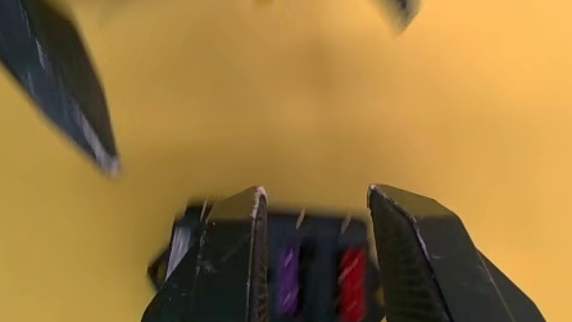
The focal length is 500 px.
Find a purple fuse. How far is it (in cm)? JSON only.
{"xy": [290, 266], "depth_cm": 17.3}
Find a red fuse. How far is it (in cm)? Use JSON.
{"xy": [353, 266], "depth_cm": 17.2}
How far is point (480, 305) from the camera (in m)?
0.06
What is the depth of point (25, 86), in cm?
12.1
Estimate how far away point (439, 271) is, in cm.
6.7
